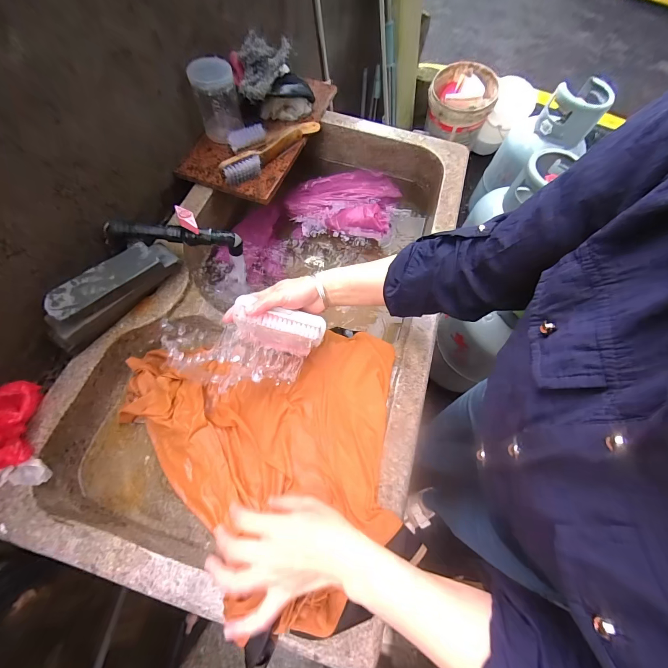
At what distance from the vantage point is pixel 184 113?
2.020 ft

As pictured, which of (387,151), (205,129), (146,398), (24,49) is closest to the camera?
(24,49)

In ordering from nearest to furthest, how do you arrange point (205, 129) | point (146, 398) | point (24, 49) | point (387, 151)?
point (24, 49) → point (146, 398) → point (205, 129) → point (387, 151)

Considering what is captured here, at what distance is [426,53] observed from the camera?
1.874m

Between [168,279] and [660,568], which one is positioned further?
[168,279]

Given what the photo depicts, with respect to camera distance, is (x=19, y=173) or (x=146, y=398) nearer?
(x=19, y=173)

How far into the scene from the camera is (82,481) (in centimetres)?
46.6

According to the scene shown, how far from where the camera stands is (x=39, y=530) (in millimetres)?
382

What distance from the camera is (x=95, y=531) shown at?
15.21 inches

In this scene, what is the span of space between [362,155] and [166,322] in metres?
0.617

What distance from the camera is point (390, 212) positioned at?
75.6 cm

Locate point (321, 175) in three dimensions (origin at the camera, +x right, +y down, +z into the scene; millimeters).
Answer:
(-35, -433, 849)

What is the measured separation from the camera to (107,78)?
0.433m

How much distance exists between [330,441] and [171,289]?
0.371m

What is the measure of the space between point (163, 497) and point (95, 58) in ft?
2.009

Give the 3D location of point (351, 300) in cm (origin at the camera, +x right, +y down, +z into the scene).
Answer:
(2.5, -4.9, 45.4)

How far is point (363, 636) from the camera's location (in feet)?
1.192

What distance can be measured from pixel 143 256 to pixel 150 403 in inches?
9.10

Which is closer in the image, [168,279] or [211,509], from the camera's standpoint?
[211,509]

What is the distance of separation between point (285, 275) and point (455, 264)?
15.30 inches

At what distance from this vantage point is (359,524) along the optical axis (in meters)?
0.394

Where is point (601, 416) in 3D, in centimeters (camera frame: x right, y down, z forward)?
(15.9, 4.9, 18.5)

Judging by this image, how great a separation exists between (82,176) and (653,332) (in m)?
0.658
